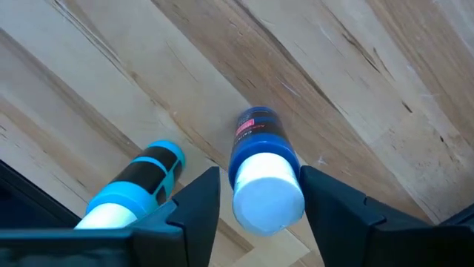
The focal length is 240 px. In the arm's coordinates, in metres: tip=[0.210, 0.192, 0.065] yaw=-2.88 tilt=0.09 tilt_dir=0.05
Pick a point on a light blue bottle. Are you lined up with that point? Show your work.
Light blue bottle: pixel (137, 188)
Going straight down, the gripper lands at: (264, 174)
Error right in the picture ~ -0.066 m
Error up in the picture ~ -0.014 m
Picture right, in the arm's axes = (cos(yaw), sin(yaw)) = (cos(-2.88), sin(-2.88)) = (-0.966, -0.259)
Picture up, in the arm's axes = (-sin(yaw), cos(yaw)) = (0.259, -0.966)
Move = error right * picture right + error up * picture up = -0.066 * (-0.966, -0.259) + (-0.014) * (0.259, -0.966) = (0.060, 0.031) m
Target = tip + move = (0.210, 0.192) + (0.060, 0.031) = (0.270, 0.223) m
Length of the move = sqrt(0.060**2 + 0.031**2) = 0.068 m
Lined up (within 0.02 m)? 0.068 >= 0.02, so no
